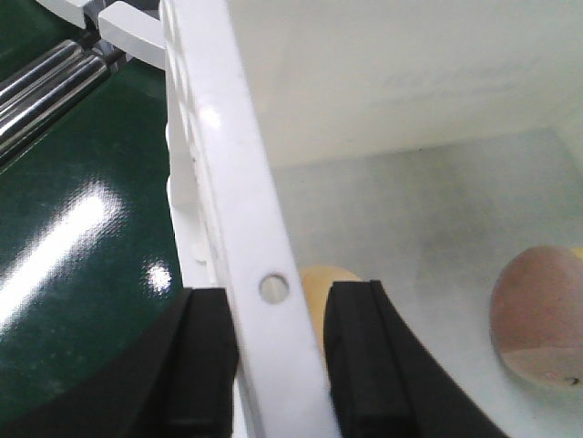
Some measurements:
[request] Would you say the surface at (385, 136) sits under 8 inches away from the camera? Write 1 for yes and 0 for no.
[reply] 0
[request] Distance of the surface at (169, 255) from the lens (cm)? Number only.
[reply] 38.0
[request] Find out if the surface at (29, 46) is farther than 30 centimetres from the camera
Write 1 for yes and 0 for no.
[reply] 1
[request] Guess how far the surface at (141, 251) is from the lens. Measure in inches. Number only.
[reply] 15.0
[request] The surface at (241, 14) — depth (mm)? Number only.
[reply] 196
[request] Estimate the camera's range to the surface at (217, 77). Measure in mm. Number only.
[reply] 113
